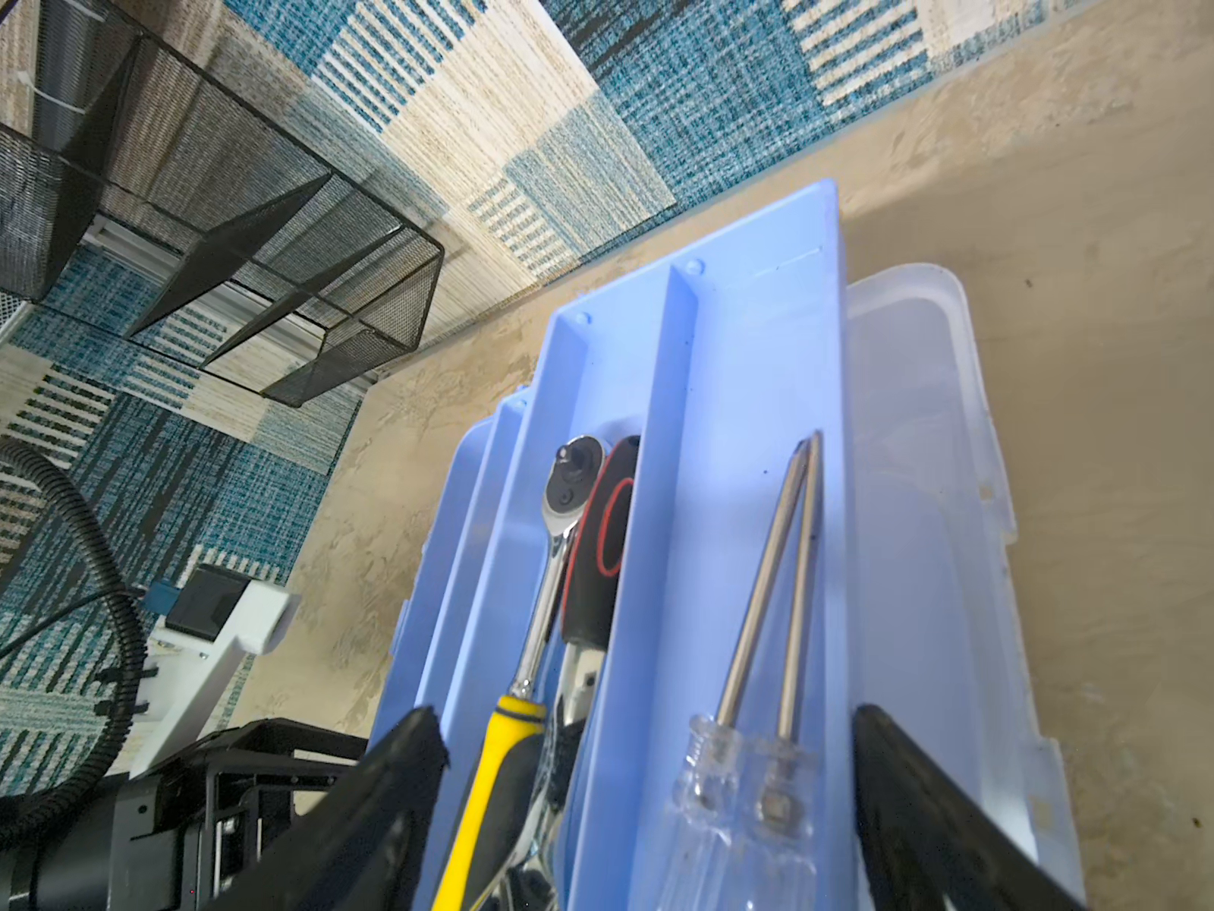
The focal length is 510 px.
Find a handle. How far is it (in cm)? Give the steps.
Position in the image: (496, 808)
Edge pixels: (465, 801), (525, 819)
Apparent size = √((525 − 465)² + (819 − 801)²) = 63 px
Actual size ≈ 1.8 cm
Depth = focal length × actual size ÷ apparent size = 510 × 1.8 ÷ 63 = 14.6 cm
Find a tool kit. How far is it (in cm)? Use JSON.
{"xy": [678, 593], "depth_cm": 16.9}
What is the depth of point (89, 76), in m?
0.43
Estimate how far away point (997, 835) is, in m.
0.07
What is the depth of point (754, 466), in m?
0.17
